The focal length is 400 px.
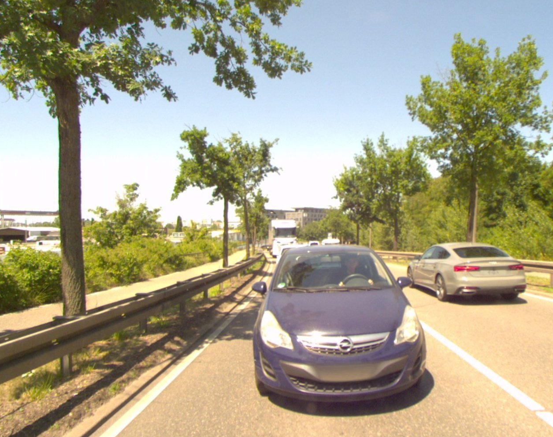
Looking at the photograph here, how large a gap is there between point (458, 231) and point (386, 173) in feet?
32.5

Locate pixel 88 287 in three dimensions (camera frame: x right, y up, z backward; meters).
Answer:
(-5.30, -2.02, -12.27)

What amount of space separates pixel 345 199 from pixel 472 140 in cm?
2227

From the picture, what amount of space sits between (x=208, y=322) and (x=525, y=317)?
6.32m

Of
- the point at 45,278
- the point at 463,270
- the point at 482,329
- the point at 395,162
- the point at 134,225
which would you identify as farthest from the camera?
the point at 395,162

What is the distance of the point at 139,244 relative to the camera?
20.0 m

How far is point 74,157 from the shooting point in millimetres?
5812

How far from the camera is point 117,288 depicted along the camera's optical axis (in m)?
13.8

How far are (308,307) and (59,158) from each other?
3829 mm

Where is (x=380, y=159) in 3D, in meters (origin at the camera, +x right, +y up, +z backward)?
(7.72, 4.21, -28.37)

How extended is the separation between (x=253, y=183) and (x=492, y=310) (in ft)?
76.5

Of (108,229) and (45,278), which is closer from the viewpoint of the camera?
(45,278)

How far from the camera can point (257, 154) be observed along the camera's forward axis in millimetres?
29829

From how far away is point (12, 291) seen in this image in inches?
371

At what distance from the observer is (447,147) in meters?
16.4

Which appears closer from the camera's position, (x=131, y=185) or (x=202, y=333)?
(x=202, y=333)

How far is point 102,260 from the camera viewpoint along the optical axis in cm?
1375

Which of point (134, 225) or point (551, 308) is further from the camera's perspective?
point (134, 225)

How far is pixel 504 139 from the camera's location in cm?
1587

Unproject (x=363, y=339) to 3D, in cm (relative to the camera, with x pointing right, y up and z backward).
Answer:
(78, -105, -335)

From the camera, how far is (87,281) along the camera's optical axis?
12.1m

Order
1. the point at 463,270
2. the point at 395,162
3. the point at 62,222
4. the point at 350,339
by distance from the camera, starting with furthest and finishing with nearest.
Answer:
the point at 395,162 > the point at 463,270 > the point at 62,222 > the point at 350,339

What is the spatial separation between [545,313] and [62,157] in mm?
8847
